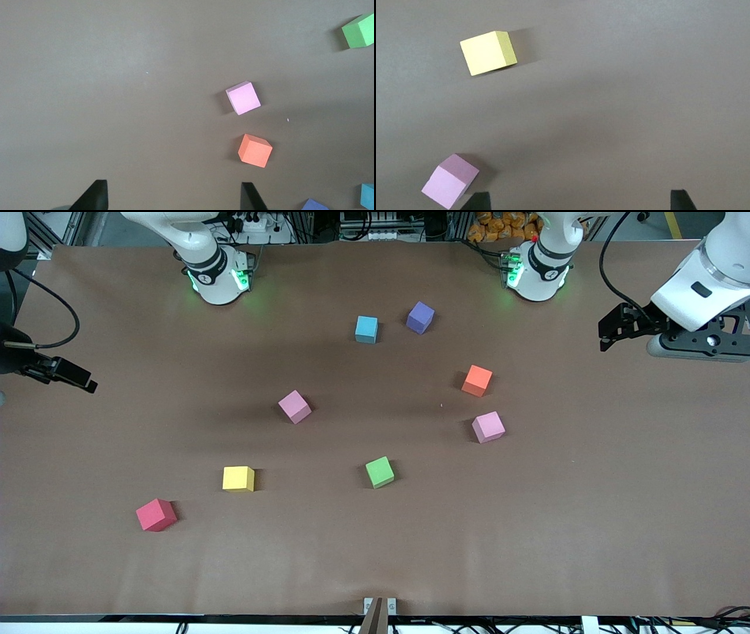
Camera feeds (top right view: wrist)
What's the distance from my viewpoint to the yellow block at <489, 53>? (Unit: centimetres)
About 50.0 cm
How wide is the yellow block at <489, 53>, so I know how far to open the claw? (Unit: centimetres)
About 8.1 cm
